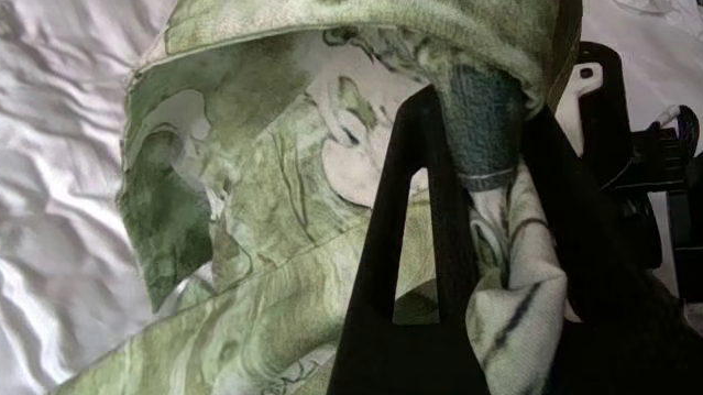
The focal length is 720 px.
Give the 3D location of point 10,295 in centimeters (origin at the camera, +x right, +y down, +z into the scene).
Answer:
(-24.8, 7.0, 54.3)

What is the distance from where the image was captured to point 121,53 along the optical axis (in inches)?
28.29

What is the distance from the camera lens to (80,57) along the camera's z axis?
695mm

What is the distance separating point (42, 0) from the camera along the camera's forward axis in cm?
71.9

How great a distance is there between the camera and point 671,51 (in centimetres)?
124.4

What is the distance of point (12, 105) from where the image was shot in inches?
24.89

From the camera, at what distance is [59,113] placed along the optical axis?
2.118 feet

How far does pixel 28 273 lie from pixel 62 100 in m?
0.177

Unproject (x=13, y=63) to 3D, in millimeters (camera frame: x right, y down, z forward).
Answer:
(-308, -124, 660)

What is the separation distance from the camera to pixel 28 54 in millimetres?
673

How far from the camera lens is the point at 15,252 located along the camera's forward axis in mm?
562

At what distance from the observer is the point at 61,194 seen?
608 mm

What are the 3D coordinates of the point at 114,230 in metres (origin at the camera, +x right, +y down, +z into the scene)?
(-0.196, 0.026, 0.608)
